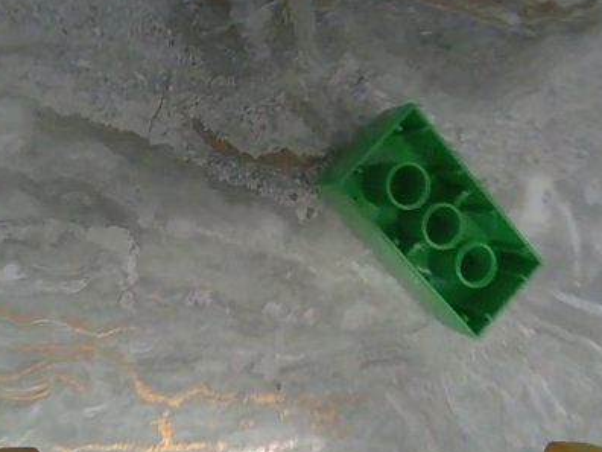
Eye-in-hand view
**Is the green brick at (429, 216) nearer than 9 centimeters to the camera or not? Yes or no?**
no

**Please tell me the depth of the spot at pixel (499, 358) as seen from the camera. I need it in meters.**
roughly 0.204 meters

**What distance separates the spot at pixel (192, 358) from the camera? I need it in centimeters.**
roughly 17.2 centimeters

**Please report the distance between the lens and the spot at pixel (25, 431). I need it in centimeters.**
roughly 15.9 centimeters

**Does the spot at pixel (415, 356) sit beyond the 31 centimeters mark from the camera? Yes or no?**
no

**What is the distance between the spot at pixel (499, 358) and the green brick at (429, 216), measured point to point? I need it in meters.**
roughly 0.062 meters

